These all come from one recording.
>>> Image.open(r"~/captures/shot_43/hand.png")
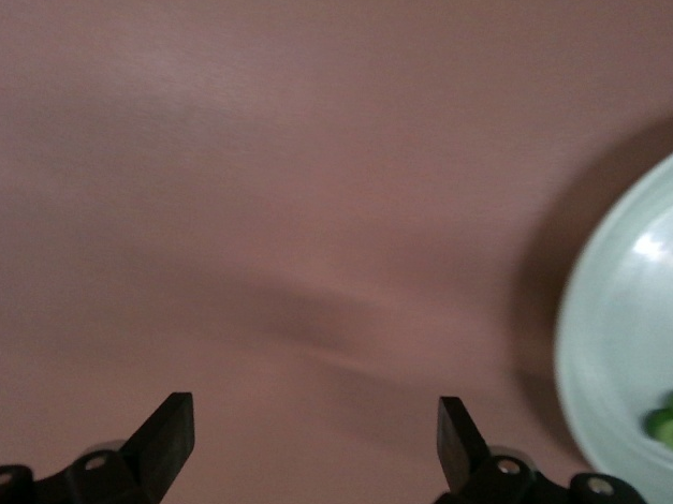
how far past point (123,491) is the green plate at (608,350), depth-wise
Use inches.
4.3
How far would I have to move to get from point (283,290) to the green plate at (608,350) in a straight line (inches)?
6.4
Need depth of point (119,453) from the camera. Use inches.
4.4
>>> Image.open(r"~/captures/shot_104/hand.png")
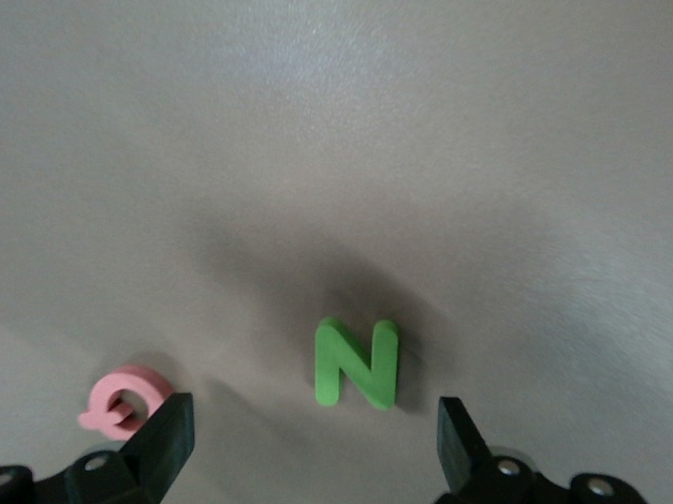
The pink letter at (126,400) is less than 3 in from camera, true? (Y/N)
N
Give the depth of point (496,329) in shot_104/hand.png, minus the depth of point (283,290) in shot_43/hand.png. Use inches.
-2.6
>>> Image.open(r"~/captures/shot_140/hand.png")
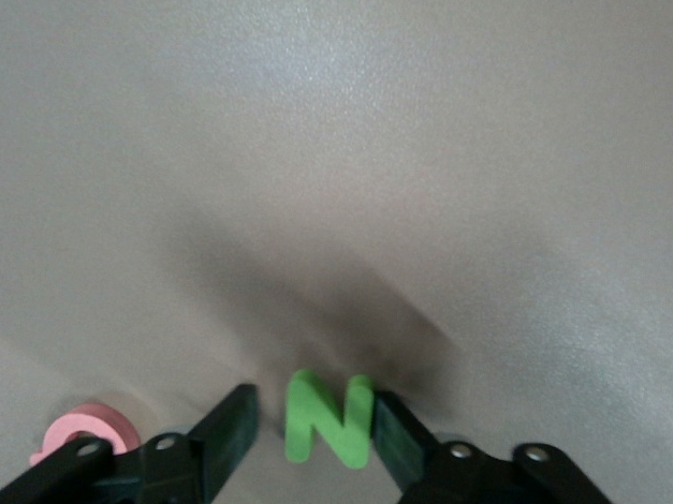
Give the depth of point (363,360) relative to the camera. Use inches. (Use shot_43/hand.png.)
8.5
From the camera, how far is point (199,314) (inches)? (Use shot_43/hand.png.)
8.7
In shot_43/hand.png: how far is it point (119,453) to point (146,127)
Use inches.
6.2
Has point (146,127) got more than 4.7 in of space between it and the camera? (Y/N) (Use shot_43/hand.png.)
Y
